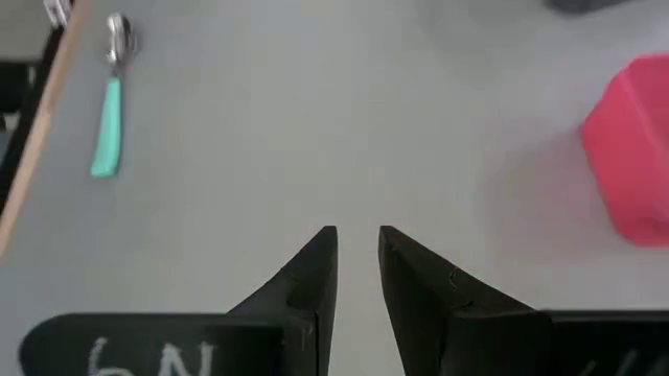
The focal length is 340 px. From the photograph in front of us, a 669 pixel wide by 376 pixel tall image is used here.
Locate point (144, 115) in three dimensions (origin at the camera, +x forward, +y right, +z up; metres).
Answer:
(0.339, -0.189, 0.070)

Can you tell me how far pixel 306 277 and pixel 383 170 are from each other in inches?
8.91

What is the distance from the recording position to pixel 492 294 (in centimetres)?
6.5

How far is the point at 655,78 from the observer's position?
9.60 inches

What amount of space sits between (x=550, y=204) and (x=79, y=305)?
38.8 centimetres

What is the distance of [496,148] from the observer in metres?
0.285

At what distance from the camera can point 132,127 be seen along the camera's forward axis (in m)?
0.336

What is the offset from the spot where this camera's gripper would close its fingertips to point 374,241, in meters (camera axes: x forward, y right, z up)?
(0.160, 0.023, -0.027)

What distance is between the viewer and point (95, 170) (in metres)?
0.311

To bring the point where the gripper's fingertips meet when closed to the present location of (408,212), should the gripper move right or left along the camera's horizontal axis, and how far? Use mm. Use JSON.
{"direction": "right", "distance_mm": 50}

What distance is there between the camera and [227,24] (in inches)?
14.67

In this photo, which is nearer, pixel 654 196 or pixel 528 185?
pixel 654 196

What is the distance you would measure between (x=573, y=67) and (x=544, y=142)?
0.279ft

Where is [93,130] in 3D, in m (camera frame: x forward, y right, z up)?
(0.340, -0.242, 0.055)

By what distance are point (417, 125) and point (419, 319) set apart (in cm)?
24.8

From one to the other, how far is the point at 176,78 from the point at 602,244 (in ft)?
1.344

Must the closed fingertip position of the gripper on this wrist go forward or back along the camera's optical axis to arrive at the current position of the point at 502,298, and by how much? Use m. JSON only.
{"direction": "back", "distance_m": 0.045}

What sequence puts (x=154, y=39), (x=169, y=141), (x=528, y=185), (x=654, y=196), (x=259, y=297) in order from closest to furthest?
(x=259, y=297)
(x=654, y=196)
(x=528, y=185)
(x=169, y=141)
(x=154, y=39)

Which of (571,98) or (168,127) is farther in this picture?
(168,127)

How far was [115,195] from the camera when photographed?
0.309 meters

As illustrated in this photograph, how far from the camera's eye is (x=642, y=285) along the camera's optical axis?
237mm

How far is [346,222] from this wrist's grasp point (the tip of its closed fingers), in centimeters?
16.9

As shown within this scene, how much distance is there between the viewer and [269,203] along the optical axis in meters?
0.291

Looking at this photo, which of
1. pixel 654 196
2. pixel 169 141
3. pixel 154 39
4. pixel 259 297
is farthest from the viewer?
pixel 154 39

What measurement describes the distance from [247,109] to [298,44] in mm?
89

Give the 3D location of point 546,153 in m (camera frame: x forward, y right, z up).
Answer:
(0.279, 0.177, 0.026)

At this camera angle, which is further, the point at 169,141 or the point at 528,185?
the point at 169,141
